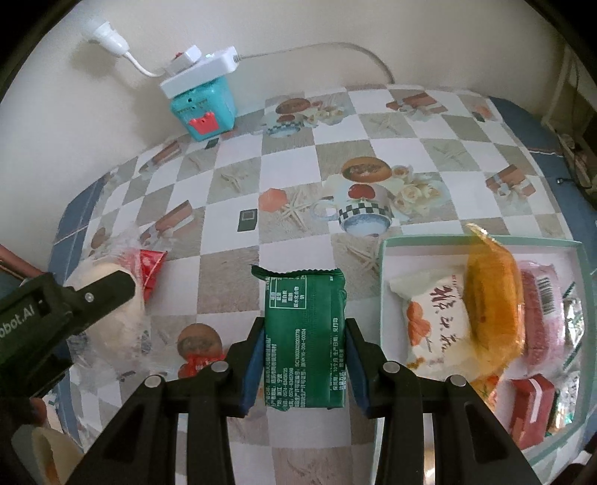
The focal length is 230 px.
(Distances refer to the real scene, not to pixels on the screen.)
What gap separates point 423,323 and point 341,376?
0.080 metres

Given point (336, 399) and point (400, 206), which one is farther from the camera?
point (400, 206)

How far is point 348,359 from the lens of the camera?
0.098 m

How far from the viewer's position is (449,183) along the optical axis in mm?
201

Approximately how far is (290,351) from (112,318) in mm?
101

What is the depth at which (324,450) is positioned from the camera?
0.455ft

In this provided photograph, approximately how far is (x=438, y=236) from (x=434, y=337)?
0.249 ft

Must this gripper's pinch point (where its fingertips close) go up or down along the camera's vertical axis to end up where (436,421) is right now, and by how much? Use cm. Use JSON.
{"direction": "down", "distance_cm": 2.1}

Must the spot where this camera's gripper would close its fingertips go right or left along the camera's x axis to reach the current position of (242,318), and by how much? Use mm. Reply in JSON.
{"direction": "left", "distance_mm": 53}

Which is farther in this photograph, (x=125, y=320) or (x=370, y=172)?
(x=370, y=172)

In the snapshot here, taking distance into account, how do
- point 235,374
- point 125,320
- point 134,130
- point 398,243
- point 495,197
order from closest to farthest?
1. point 235,374
2. point 125,320
3. point 398,243
4. point 495,197
5. point 134,130

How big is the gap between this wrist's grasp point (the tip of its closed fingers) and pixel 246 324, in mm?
79

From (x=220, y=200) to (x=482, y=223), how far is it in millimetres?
287

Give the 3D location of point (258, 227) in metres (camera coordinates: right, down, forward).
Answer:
(-0.044, -0.035, 0.220)

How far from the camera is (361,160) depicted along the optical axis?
229 mm

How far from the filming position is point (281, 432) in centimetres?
14.9

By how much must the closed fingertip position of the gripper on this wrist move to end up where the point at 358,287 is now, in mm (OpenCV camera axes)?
(45, -17, 54)

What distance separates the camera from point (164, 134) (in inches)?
13.01

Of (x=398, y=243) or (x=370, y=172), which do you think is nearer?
(x=398, y=243)

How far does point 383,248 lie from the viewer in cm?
15.9

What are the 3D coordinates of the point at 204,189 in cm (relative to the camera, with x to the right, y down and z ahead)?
(-12.2, -9.1, 25.6)

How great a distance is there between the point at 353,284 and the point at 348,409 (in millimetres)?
103

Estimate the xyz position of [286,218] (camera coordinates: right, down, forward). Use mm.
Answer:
(-16, -43, 218)

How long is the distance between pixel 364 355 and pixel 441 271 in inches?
4.58

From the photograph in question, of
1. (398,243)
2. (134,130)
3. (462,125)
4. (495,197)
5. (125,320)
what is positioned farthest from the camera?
(134,130)

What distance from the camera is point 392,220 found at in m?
0.198

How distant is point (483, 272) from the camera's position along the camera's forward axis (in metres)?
0.133
